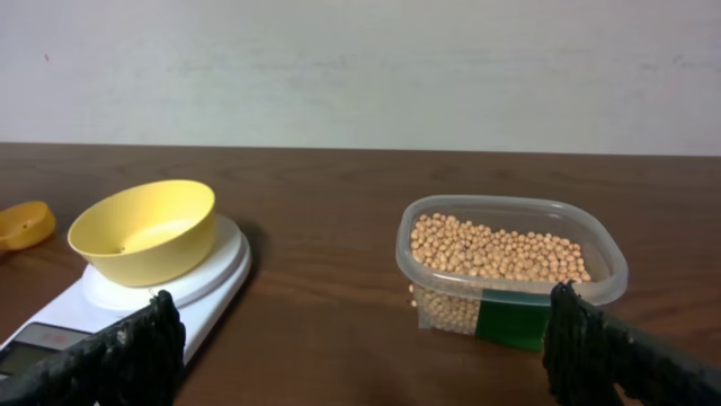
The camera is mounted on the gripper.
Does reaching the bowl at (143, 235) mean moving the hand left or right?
left
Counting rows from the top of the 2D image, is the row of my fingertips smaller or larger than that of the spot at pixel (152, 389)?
smaller
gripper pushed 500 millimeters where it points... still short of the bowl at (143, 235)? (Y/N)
N
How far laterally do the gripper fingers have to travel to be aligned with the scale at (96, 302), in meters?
left: 0.223 meters
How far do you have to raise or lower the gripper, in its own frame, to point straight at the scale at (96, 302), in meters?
down: 0.136 meters
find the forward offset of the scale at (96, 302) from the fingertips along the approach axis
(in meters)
0.171 meters
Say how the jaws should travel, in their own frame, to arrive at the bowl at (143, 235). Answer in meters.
left: 0.210 meters; down: 0.107 meters; forward: 0.236 meters
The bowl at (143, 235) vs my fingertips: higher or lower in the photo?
higher
